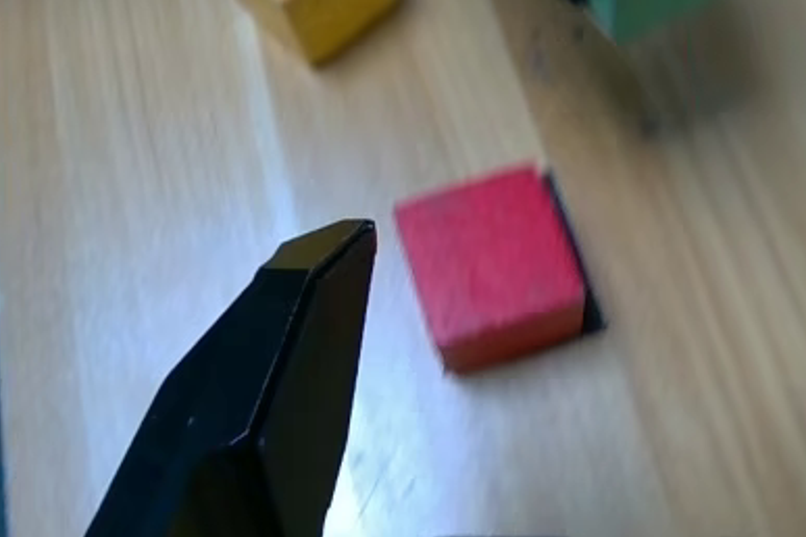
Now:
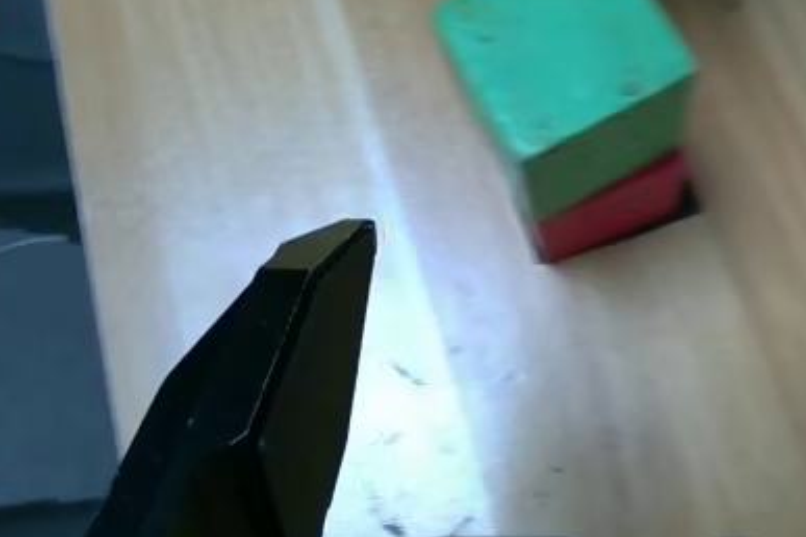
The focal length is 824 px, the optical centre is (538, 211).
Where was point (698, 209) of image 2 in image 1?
[602, 326]
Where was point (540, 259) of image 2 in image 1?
[447, 370]
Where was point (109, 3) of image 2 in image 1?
[44, 93]
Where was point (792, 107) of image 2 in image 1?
[699, 230]
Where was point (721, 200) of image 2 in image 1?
[625, 321]
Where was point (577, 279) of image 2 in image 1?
[483, 392]
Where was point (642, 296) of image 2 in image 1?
[545, 412]
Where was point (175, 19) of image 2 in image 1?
[109, 113]
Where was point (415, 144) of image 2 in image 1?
hidden
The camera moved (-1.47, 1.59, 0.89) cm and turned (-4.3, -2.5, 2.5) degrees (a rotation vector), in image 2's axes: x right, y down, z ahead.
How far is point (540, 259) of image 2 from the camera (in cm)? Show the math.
In image 1: (447, 370)
Lens distortion: small
Without the rotation = (447, 370) rotated by (4.3, 2.5, -2.5) degrees = (490, 309)
Shift in x = 490 − 540 = -50 px
Pixels from centre = 490 − 538 = -48 px
Depth = (focal length × move right − pixels from centre × move ahead) ÷ shift = (824 × (-1.47) − (-48) × 0.89) ÷ (-50) = (-1211.28 − (-42.72)) ÷ (-50) = -1168.56 ÷ (-50) = 23.4 cm
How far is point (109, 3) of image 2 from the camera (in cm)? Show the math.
In image 1: (44, 93)
Lens distortion: small
Without the rotation = (44, 93) rotated by (4.3, 2.5, -2.5) degrees = (80, 54)
Shift in y = 54 − 3 = 51 px
Pixels from centre = 54 − 211 = -157 px
Depth = (focal length × move down − pixels from centre × move ahead) ÷ shift = (824 × 1.59 − (-157) × 0.89) ÷ 51 = (1310.16 − (-139.73)) ÷ 51 = 1449.89 ÷ 51 = 28.4 cm
